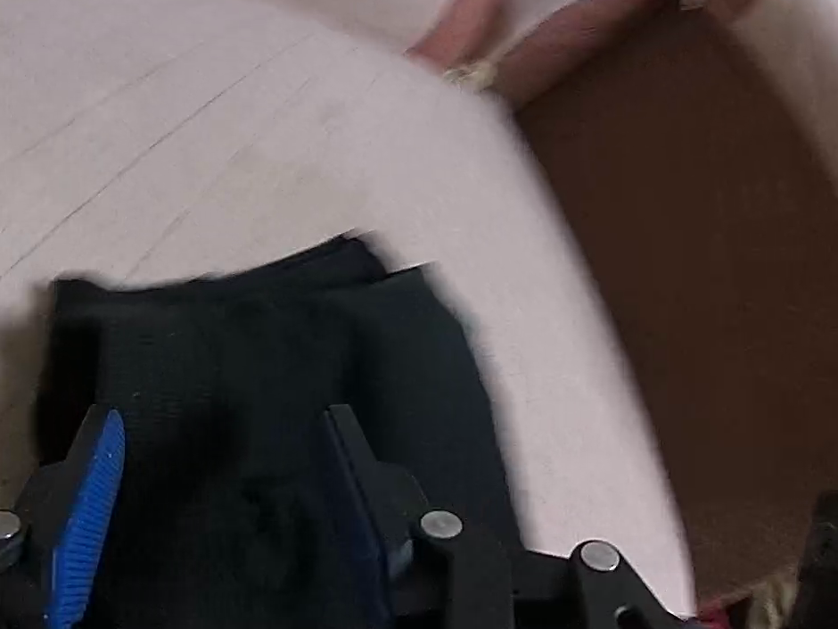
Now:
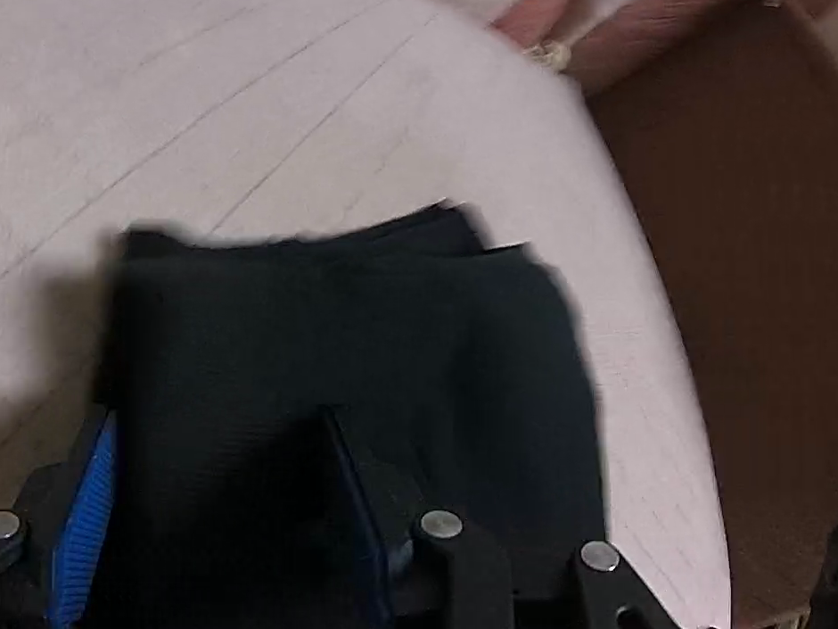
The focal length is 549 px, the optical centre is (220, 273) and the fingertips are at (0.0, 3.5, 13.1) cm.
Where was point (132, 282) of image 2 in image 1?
[73, 322]
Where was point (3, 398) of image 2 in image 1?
out of view
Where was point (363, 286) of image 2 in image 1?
[269, 319]
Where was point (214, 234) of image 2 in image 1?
[130, 278]
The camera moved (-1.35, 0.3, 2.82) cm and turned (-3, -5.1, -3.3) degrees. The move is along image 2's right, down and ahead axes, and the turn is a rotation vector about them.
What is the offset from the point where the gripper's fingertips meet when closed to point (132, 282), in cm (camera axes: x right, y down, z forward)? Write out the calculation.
Same point in image 1: (73, 322)
Lens distortion: too large to triangulate
Depth ≈ 14.2 cm
Right of the camera = (x - centre x) * depth / focal length = (132 - 220) * 14.2 / 549 = -2.3 cm
Down from the camera = (y - centre y) * depth / focal length = (282 - 273) * 14.2 / 549 = 0.2 cm
From the fingertips = (right, down, depth) - fingertips = (-2.3, 0.2, 14.2) - (0.0, 3.5, 13.1) = (-2.3, -3.3, 1.1) cm
If I closed now, would that point be between the fingertips? no
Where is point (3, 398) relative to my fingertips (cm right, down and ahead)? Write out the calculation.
Same point in image 1: out of view, so can't triangulate
Depth ≈ 14.2 cm
Right of the camera ≈ -6.1 cm
Down from the camera ≈ 3.5 cm
From the fingertips = (right, down, depth) - fingertips = (-6.1, 3.5, 14.2) - (0.0, 3.5, 13.1) = (-6.1, 0.0, 1.1) cm
If I closed now, would that point be between the fingertips? no
